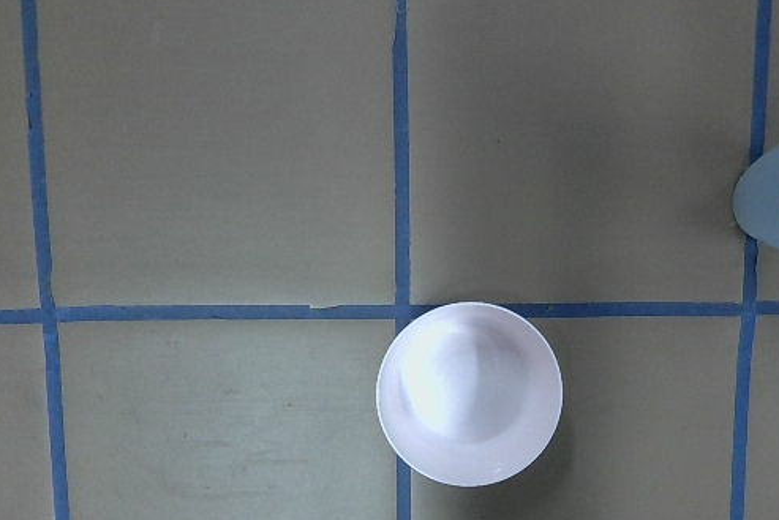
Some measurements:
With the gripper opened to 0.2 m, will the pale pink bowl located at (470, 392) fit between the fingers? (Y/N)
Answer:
Y.
